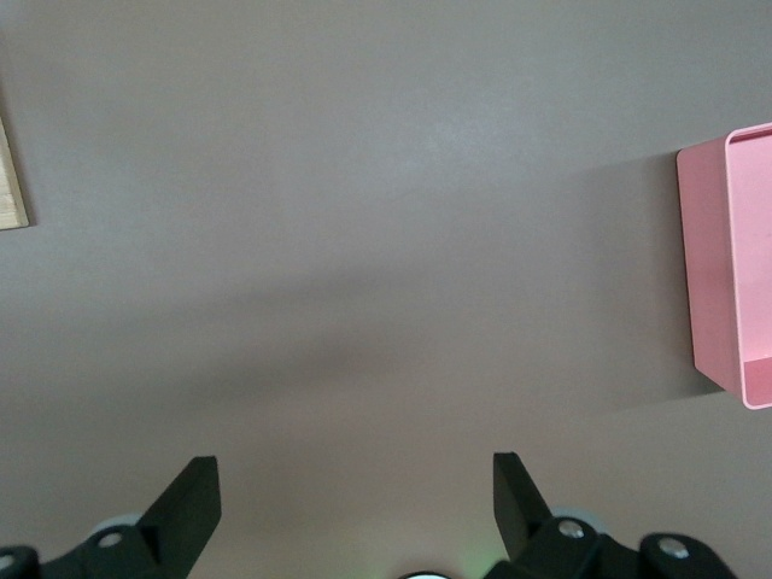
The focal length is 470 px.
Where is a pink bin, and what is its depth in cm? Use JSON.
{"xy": [725, 174], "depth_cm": 50.6}
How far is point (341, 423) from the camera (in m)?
0.653
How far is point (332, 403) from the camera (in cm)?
64.7
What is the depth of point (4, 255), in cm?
60.7
